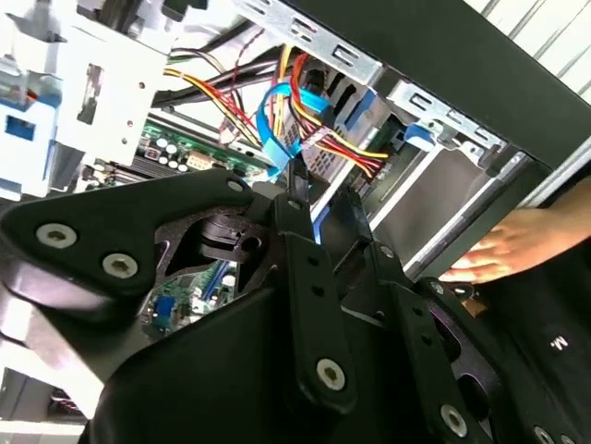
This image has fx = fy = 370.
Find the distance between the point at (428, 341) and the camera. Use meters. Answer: 0.086 meters
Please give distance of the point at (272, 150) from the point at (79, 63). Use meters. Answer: 0.088 meters
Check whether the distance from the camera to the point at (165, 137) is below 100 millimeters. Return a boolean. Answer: False
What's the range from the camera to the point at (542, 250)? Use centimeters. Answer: 46.2 centimeters
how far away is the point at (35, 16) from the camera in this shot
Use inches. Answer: 5.4 inches
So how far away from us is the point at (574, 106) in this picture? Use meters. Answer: 0.189 meters
